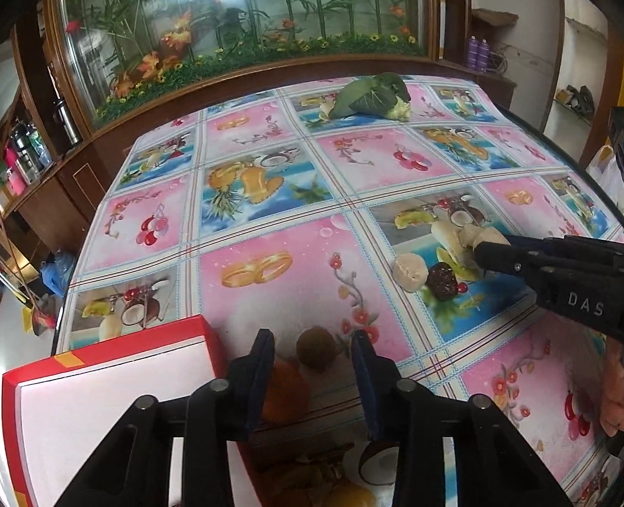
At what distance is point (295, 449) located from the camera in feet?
0.35

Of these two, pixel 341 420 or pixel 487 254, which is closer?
pixel 341 420

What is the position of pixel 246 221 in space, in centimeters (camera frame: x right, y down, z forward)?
(-5.6, -2.8, 21.6)

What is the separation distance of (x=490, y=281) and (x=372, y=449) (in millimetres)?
142

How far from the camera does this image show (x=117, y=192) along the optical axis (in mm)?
275

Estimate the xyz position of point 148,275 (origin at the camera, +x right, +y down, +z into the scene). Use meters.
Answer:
(-0.141, 0.017, 0.190)

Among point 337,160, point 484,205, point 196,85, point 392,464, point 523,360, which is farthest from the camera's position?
point 196,85

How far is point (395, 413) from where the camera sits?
6.3 centimetres

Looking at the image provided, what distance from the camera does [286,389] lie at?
0.353ft

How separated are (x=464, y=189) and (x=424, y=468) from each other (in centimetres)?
25.3

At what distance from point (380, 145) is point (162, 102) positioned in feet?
3.39

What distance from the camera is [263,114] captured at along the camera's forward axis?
36.6 cm

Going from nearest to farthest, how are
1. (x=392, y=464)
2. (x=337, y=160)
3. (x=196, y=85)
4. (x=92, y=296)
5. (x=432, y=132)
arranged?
(x=392, y=464), (x=92, y=296), (x=337, y=160), (x=432, y=132), (x=196, y=85)

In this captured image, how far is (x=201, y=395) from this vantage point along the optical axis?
60 mm

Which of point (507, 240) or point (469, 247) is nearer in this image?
point (507, 240)

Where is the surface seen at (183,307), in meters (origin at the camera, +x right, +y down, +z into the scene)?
(-0.093, 0.038, 0.168)

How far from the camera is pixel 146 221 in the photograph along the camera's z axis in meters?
0.23

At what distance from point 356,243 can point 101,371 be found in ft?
0.70

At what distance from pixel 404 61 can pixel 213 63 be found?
88.9 centimetres

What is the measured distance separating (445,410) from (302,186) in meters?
0.22

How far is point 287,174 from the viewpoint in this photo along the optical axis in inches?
10.14

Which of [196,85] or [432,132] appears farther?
[196,85]

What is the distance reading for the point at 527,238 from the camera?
0.454 ft
